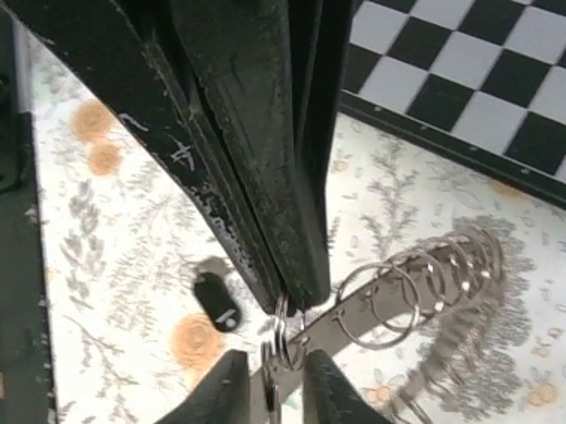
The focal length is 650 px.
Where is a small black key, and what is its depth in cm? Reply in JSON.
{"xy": [213, 295], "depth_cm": 45.4}
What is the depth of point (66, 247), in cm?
50.4
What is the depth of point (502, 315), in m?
0.402
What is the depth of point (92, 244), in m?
0.499
